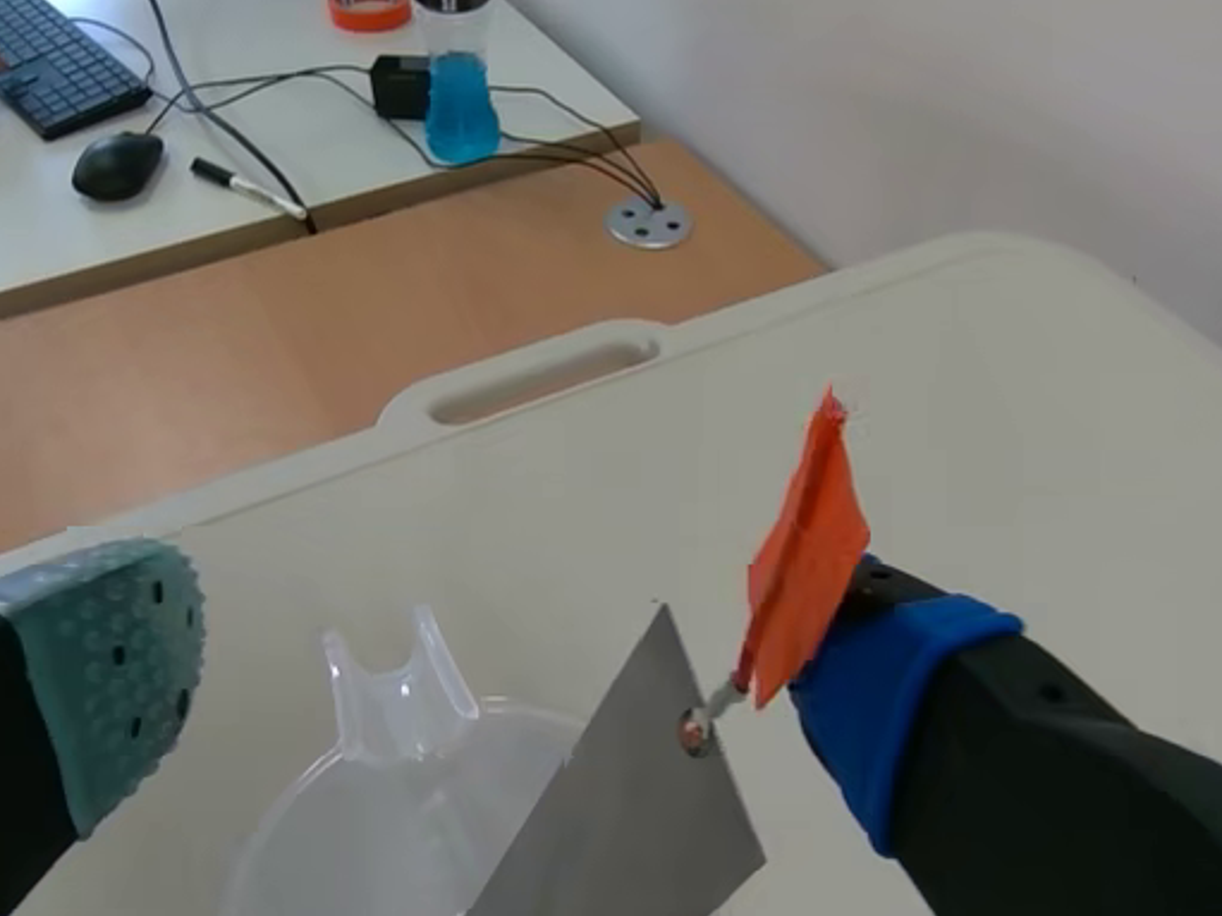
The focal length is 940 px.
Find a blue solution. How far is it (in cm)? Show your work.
Position in the image: (460, 115)
Edges: (429, 108), (493, 108)
Span in pixels = 493 - 429 = 64 px
Physical span: about 5.9 cm
Depth = focal length * physical span / span in pixels = 940 * 5.9 / 64 = 86.7 cm
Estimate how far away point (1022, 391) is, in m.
0.383
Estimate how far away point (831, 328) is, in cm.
40.2
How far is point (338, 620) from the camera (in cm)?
31.2
